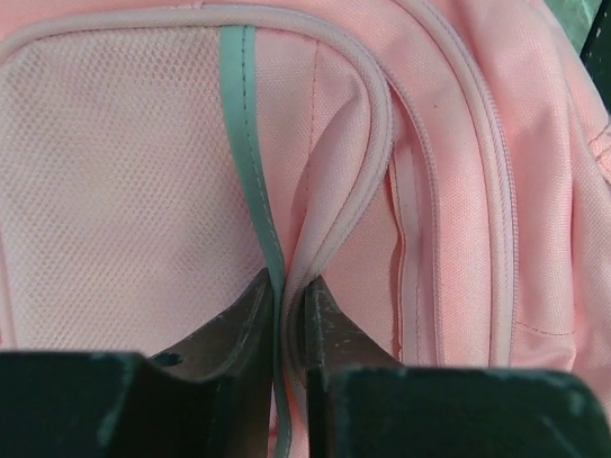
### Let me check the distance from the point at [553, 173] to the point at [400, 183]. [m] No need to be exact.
0.05 meters

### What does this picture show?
A close-up of a dark two-fingered gripper holding a fold of pink fabric that has piped edges and a green strip.

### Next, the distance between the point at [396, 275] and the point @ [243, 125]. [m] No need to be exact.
0.08 meters

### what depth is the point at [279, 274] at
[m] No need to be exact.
0.14 meters

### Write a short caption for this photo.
Gripper pinching folded fabric

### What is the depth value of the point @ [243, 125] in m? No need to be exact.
0.14 meters

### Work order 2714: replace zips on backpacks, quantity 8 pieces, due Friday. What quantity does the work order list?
8 pieces

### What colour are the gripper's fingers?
Black or very dark grey

